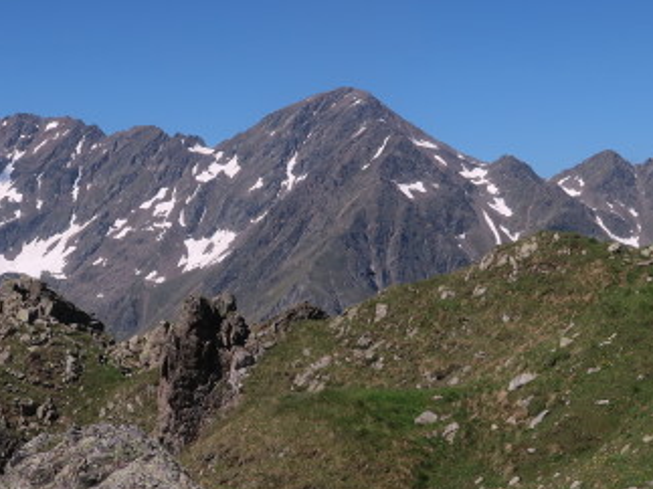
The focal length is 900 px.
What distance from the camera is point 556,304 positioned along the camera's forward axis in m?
59.2

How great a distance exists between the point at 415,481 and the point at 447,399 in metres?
7.59

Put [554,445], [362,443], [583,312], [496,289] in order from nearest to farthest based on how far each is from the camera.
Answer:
[554,445]
[362,443]
[583,312]
[496,289]

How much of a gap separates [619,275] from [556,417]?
22.1 meters

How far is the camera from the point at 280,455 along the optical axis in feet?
150

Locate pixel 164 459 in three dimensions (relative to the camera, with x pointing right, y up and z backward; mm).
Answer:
(-5096, -6791, -27900)

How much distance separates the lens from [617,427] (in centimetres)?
3590

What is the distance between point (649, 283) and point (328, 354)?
80.0 ft

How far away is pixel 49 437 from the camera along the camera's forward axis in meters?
32.7

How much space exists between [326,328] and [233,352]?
7756 mm

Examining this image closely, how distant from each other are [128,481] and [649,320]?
27.0 m

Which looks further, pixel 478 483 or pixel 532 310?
pixel 532 310

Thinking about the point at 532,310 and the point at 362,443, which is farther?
the point at 532,310

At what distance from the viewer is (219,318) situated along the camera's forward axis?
7392cm

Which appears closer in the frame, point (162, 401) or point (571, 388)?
point (571, 388)

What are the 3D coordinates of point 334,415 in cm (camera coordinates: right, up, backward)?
(43, -909, -4733)

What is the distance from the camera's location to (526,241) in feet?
223

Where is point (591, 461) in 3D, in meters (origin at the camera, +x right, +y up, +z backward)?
(9.35, -7.69, -31.50)

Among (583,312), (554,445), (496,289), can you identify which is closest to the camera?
(554,445)

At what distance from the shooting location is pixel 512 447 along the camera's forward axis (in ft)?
129

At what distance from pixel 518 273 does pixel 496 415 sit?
2332cm

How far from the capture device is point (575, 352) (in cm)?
4376

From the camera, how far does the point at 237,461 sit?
4719 centimetres
